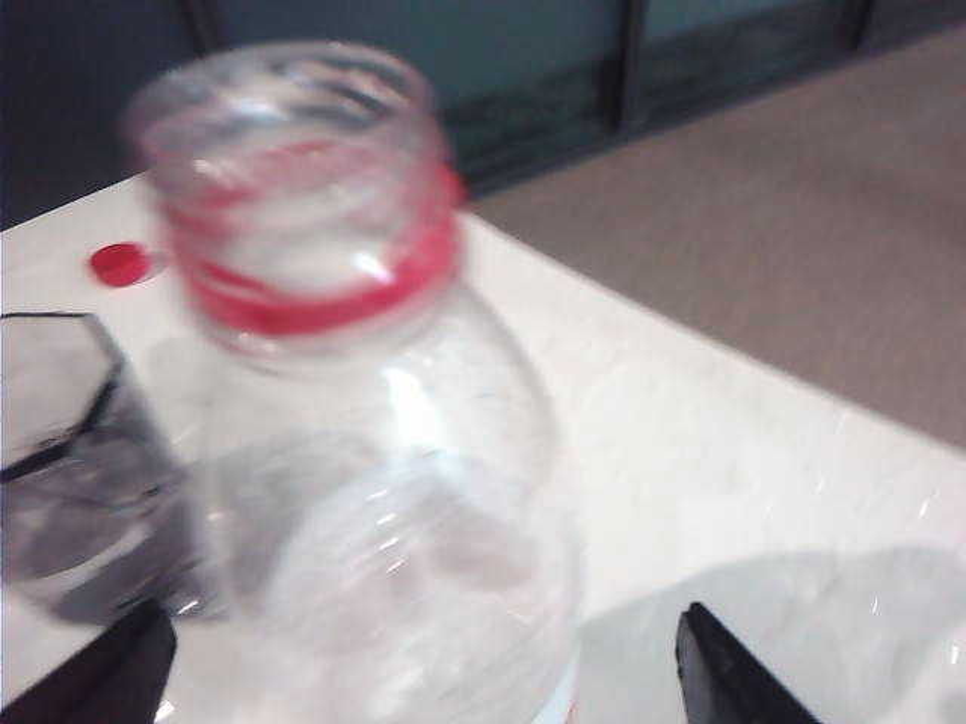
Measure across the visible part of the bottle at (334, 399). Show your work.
Actual size ≈ 16.2 cm
Endpoints: (206, 427), (524, 360)
Apparent size = √((524 − 206)² + (427 − 360)²) = 325 px
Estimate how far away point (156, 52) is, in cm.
116.4
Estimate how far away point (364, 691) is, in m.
0.247
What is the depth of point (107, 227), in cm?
46.6
